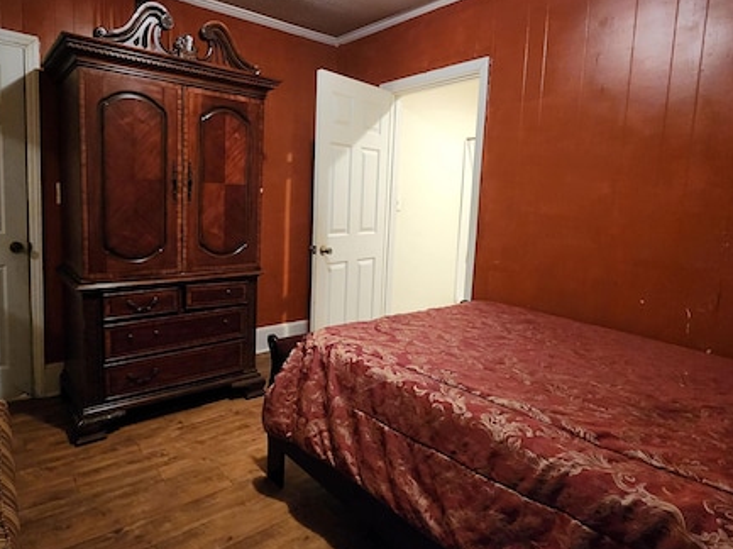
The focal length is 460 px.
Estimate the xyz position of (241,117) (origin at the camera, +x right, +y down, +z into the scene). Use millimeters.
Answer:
(-738, -911, 2553)

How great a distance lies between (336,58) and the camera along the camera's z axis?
3790 mm

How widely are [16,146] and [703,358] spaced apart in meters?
3.44

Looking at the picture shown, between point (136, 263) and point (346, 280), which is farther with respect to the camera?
point (346, 280)

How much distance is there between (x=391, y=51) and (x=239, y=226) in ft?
5.91

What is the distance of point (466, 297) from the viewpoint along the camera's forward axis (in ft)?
10.4

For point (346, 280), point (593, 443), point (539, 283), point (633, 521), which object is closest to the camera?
point (633, 521)

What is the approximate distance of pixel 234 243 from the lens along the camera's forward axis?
264 centimetres

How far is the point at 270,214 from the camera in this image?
11.6 ft

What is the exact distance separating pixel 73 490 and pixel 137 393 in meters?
0.59

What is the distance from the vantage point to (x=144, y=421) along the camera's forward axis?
94.3 inches

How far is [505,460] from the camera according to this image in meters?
1.21

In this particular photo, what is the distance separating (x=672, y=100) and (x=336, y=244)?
6.29 ft

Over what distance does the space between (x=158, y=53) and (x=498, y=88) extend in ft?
6.39

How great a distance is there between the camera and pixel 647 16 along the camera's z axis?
2318 millimetres

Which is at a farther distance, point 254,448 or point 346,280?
point 346,280

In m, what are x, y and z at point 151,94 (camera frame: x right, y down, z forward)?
(-1.11, -0.92, 2.18)

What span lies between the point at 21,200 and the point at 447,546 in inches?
105

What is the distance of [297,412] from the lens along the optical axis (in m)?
1.79

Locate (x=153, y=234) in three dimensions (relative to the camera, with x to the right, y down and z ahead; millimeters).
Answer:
(-1138, -212, 2282)

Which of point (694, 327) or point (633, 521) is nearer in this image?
point (633, 521)

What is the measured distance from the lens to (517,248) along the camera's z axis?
2.87 metres

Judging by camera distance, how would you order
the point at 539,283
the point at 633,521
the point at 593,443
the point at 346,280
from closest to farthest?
the point at 633,521 → the point at 593,443 → the point at 539,283 → the point at 346,280
